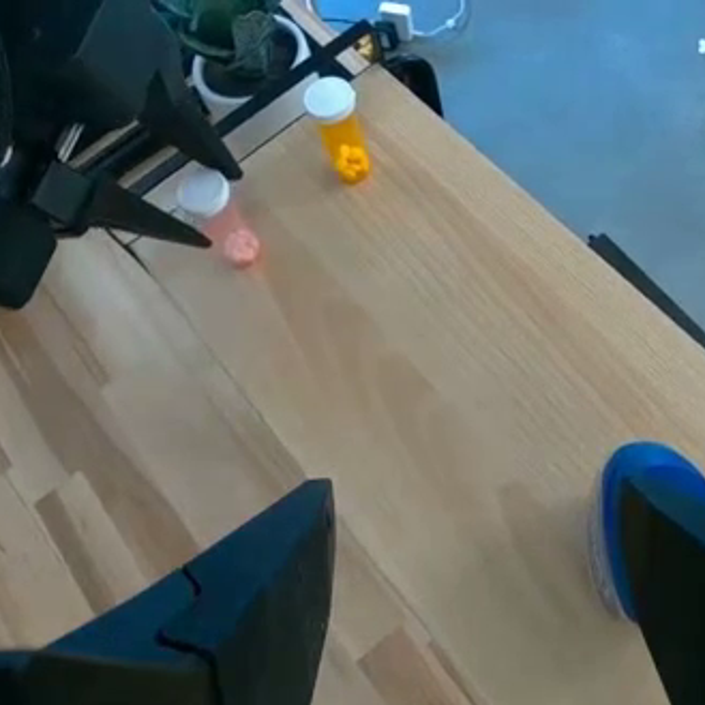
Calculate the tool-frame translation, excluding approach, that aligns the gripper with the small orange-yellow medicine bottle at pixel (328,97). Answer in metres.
left by 0.059 and up by 0.071
